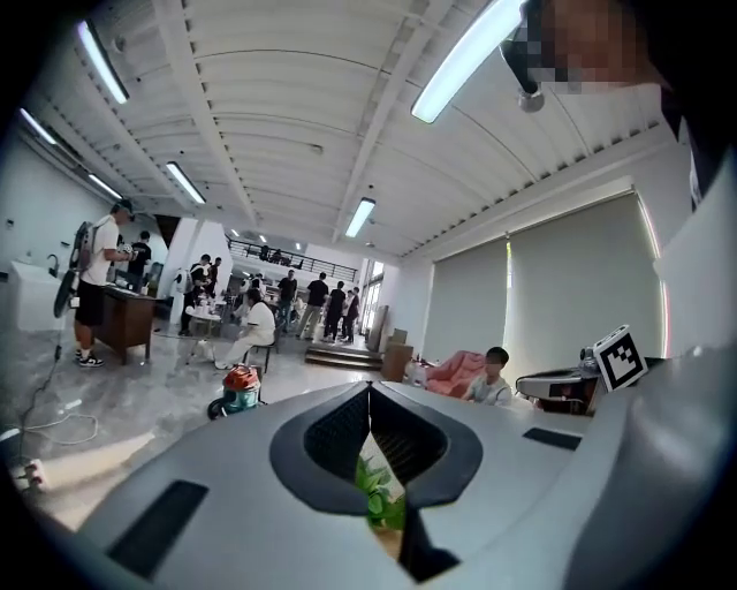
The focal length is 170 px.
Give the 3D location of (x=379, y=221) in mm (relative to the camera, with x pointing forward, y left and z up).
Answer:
(3101, -239, 1407)

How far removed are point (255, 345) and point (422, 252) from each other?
356.1cm

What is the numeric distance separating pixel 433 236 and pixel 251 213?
377.2cm

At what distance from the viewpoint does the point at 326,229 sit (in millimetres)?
3720

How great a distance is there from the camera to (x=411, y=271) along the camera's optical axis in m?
4.19

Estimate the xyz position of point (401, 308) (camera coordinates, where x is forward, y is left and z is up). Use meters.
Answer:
(4.282, -0.863, -0.280)

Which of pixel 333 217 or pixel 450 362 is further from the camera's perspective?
pixel 333 217

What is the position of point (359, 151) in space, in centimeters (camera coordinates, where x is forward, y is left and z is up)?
(148.9, 6.9, 150.0)

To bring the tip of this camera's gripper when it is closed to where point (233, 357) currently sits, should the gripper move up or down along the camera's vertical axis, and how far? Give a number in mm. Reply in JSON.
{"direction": "down", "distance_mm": 766}

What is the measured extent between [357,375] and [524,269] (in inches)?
124.48

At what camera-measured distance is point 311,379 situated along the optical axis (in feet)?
8.07

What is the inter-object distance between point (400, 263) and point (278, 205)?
3.20m

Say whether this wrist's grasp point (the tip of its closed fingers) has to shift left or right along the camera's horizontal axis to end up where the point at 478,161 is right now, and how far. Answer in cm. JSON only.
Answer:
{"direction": "right", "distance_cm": 120.6}

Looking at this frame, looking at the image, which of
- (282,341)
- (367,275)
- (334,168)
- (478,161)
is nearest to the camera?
(478,161)

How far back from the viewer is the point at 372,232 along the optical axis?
3.54 meters

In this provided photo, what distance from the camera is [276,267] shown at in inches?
177.99

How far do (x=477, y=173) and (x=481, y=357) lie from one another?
227.4 centimetres

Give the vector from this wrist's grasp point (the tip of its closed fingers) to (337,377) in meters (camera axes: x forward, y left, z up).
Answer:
(2.685, 0.495, -1.315)

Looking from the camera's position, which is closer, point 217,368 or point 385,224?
point 217,368

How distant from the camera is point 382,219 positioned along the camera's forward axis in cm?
299.9

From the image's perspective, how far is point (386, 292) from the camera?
191.02 inches

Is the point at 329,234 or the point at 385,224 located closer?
the point at 385,224

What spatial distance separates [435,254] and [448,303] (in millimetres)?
1113

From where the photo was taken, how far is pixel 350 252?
4.14 m

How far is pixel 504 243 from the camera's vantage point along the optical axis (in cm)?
206.1

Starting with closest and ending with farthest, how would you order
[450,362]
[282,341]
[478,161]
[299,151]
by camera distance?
[478,161] < [299,151] < [450,362] < [282,341]

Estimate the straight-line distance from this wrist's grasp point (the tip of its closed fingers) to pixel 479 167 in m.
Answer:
2.40
